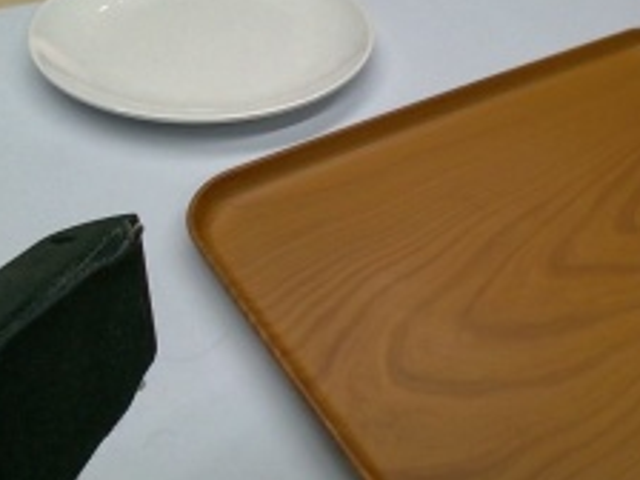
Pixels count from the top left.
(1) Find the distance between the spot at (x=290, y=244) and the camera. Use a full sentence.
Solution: The range from the camera to the spot at (x=290, y=244) is 11.0 inches.
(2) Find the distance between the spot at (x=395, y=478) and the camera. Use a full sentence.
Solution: The range from the camera to the spot at (x=395, y=478) is 8.1 inches.
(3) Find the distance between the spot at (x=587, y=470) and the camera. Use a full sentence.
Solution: The range from the camera to the spot at (x=587, y=470) is 8.1 inches.
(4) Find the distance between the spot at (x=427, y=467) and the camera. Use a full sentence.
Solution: The range from the camera to the spot at (x=427, y=467) is 8.2 inches.
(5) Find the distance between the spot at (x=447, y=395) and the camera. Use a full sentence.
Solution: The range from the camera to the spot at (x=447, y=395) is 8.9 inches.
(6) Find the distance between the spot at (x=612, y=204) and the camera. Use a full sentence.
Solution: The range from the camera to the spot at (x=612, y=204) is 11.8 inches.
